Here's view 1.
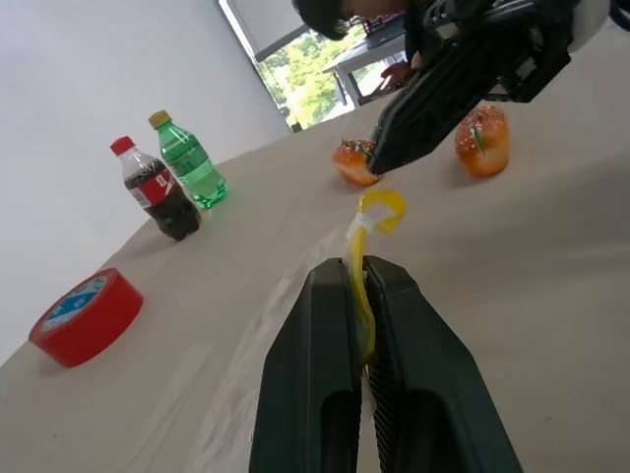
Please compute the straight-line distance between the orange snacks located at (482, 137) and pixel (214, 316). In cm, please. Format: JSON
{"result_cm": 27.2}
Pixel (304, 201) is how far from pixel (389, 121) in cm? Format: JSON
{"result_cm": 29.3}
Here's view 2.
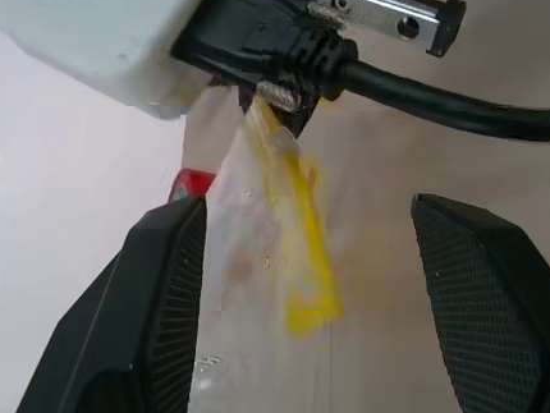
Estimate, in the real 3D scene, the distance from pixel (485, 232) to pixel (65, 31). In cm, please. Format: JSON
{"result_cm": 8.4}
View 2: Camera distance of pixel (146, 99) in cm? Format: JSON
{"result_cm": 10.0}
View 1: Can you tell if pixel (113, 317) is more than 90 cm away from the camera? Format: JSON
{"result": false}
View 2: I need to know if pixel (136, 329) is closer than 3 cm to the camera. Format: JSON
{"result": false}
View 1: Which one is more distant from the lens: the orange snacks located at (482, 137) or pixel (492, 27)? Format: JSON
{"result": "orange snacks located at (482, 137)"}
